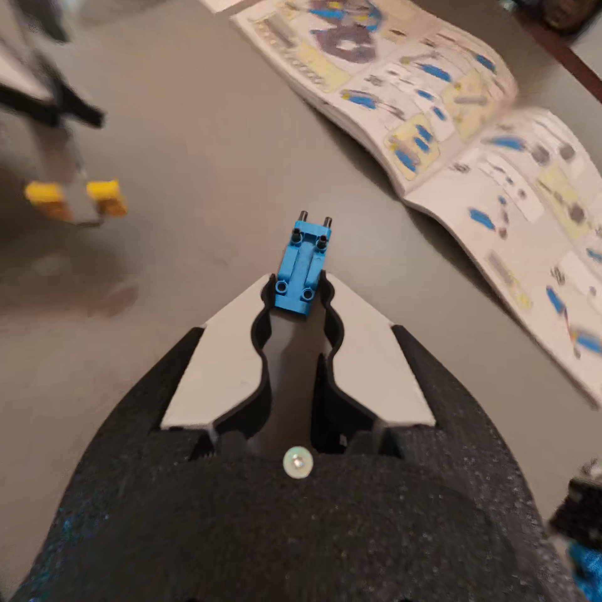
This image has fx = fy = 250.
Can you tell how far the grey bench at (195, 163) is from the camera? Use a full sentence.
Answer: The depth at the grey bench at (195, 163) is 16.5 centimetres.
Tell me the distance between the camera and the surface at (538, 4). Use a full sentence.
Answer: From the viewpoint of this photo, the surface at (538, 4) is 21.3 centimetres away.
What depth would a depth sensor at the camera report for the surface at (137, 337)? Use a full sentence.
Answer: The camera sees the surface at (137, 337) at a depth of 14.2 centimetres.
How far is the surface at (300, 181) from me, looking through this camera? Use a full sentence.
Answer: The estimated depth of the surface at (300, 181) from the camera is 17.0 centimetres.
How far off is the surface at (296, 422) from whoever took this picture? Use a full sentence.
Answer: From where the picture was taken, the surface at (296, 422) is about 14.3 centimetres away.
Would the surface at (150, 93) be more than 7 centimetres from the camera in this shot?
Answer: Yes
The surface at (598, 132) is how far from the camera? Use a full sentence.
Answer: The camera is separated from the surface at (598, 132) by 20.6 centimetres.
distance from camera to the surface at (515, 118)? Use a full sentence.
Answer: The surface at (515, 118) appears at a camera distance of 18.8 centimetres.
